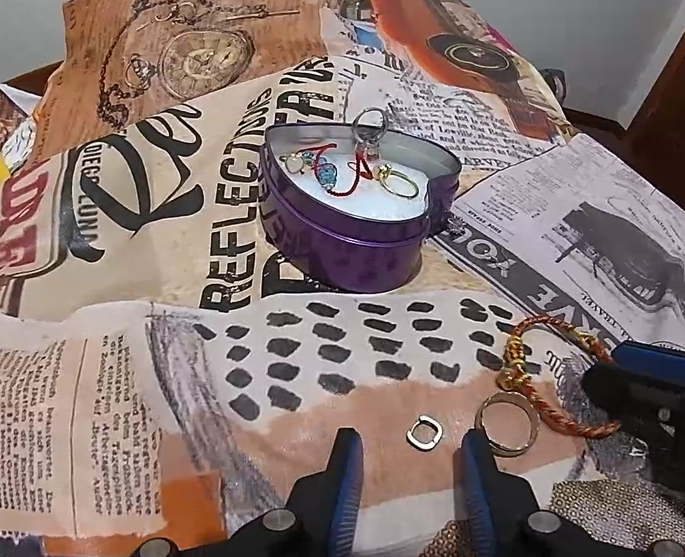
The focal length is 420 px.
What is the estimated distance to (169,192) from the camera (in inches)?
9.54

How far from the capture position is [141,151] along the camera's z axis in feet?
0.832

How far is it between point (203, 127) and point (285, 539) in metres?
0.299

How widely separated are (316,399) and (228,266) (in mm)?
91

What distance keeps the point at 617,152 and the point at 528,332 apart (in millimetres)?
2140

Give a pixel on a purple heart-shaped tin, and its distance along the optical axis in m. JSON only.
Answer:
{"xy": [338, 253], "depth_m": 0.162}

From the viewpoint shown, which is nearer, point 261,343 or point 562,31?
point 261,343

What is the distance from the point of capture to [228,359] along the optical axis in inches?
5.65

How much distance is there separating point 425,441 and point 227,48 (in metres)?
0.556

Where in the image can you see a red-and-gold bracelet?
(549,325)

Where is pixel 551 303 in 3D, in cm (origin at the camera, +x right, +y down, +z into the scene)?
(9.9, 1.0, 18.2)

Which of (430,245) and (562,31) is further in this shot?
(562,31)

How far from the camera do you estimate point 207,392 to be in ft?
0.425

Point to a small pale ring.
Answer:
(425, 430)

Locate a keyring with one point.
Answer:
(370,127)

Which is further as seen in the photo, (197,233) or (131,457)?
(197,233)

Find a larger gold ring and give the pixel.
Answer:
[506, 434]

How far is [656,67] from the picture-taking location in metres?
1.493

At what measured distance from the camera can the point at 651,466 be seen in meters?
0.102

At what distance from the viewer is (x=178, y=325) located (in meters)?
0.155

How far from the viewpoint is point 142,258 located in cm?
19.7

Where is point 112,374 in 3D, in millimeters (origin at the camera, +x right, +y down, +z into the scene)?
(-87, 32, 137)

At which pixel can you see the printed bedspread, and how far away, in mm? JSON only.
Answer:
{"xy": [73, 376], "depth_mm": 133}
